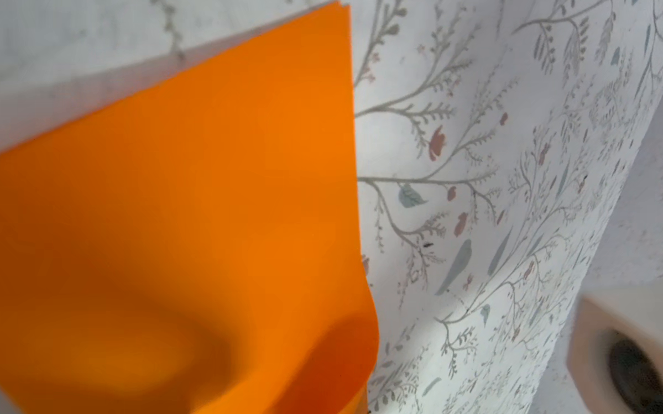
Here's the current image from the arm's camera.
Compute the norm of the vector from the spot at column 662, row 67 to the spot at column 486, row 114.
[a] 80cm
[b] 165cm
[c] 338cm
[d] 39cm

d

Camera-to-spot at column 486, row 114 range?
[a] 77cm
[b] 18cm
[c] 29cm
[d] 47cm

b

Looking at this photo, what's the depth of the spot at column 371, row 325?
[a] 49cm
[b] 9cm
[c] 27cm
[d] 15cm

d

How far does the spot at column 486, row 59 lie from the point of view of this shot?
[a] 5cm
[b] 9cm
[c] 16cm
[d] 2cm

c

